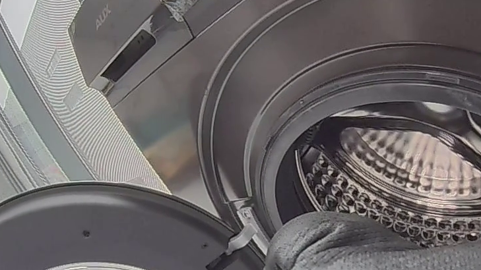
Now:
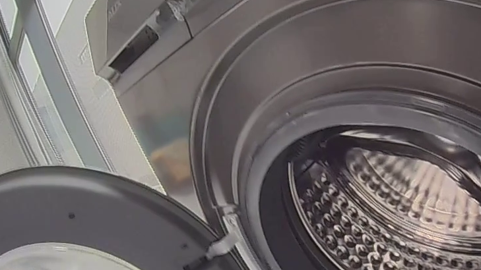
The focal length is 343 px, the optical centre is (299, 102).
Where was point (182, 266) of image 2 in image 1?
[204, 266]
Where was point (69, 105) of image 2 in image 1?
[44, 121]
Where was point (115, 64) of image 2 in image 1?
[108, 73]
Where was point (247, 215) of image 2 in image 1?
[264, 206]
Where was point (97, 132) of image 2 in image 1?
[76, 143]
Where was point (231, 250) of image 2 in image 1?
[249, 243]
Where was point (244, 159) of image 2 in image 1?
[257, 151]
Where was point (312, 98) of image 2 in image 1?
[325, 83]
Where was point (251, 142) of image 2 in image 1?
[263, 134]
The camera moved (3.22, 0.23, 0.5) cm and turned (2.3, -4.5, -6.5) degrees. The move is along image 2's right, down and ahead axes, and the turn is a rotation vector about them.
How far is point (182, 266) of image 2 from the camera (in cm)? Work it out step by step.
In image 1: (204, 266)
Lens distortion: too large to triangulate
Estimated depth ≈ 35.2 cm
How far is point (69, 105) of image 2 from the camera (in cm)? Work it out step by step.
In image 1: (44, 121)
Lens distortion: too large to triangulate
Estimated depth ≈ 227.5 cm
